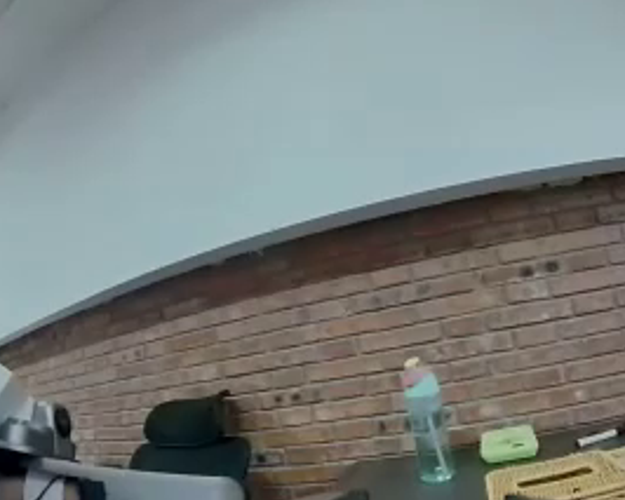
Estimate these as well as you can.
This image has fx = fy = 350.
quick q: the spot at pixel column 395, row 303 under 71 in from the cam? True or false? true
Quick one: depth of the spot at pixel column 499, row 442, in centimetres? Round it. 65
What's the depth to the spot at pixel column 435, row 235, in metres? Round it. 0.96
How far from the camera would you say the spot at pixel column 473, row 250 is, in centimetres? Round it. 90
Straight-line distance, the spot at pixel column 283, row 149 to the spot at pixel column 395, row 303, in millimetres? 552
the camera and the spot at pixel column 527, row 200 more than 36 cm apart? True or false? true
